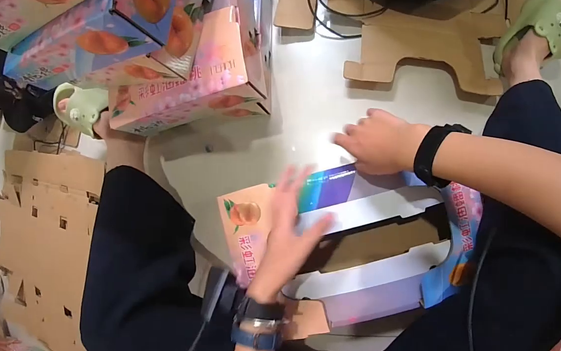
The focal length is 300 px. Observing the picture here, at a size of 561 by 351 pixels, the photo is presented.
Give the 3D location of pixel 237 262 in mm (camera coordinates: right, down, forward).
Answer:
(-70, 138, 464)

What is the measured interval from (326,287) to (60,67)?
477mm

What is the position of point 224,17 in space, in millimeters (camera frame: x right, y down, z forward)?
(-83, -225, 386)

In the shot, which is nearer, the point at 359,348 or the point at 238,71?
the point at 238,71

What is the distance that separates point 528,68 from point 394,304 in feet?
1.44

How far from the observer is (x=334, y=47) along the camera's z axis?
562 millimetres

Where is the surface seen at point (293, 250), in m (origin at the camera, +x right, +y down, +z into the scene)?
(0.014, 0.083, 0.330)

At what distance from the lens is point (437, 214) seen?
1.543 feet

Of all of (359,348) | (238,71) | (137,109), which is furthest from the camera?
(359,348)

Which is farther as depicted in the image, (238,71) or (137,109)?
(137,109)

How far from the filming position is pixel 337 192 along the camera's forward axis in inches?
17.23

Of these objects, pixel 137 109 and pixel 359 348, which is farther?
pixel 359 348

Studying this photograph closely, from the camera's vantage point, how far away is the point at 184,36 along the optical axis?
36.1 centimetres

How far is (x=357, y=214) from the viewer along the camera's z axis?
43.1cm

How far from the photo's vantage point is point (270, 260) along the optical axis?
0.33 meters

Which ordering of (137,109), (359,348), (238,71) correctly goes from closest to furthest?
(238,71)
(137,109)
(359,348)

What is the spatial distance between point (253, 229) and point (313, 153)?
16.9 centimetres

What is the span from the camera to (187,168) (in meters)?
0.59

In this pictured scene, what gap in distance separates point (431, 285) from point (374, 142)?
0.742 feet

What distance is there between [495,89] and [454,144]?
1.103ft

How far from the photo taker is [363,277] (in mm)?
415

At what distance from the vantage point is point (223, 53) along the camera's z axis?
0.38 m

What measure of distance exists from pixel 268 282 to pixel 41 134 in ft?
2.96
